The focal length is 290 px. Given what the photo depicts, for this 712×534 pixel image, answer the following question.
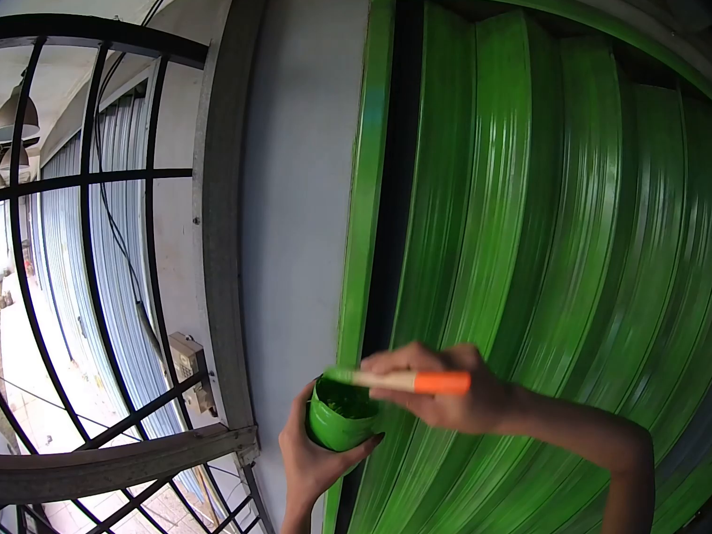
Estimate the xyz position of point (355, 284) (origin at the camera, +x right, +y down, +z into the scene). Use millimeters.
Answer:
(-1, 25, 427)

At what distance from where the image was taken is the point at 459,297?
477 mm

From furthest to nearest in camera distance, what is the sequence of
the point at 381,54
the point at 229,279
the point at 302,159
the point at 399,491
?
1. the point at 399,491
2. the point at 229,279
3. the point at 302,159
4. the point at 381,54

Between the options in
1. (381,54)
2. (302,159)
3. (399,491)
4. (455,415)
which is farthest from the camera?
(399,491)

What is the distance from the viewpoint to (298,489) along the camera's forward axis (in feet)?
0.760

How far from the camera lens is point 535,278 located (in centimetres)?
41.5

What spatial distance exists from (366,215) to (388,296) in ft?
0.454

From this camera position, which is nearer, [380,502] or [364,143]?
[364,143]

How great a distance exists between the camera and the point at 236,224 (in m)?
0.469

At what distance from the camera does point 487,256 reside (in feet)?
1.368

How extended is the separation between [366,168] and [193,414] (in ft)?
2.488

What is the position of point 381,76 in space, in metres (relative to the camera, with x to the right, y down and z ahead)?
(0.036, -0.263, 0.338)

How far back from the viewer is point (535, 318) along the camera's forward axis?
435 millimetres

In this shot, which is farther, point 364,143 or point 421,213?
point 421,213

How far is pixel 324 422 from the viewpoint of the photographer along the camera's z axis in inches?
10.42

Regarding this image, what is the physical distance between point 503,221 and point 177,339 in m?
0.769

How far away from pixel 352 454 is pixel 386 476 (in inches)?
20.54

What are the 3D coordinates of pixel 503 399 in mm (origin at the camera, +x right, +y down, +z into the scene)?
(120, 106, 195)

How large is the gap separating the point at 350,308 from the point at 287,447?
23.0 cm

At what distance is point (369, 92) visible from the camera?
34.7 centimetres

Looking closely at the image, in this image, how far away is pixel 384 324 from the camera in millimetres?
476

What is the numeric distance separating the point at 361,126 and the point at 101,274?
1366 millimetres

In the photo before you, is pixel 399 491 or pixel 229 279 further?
pixel 399 491
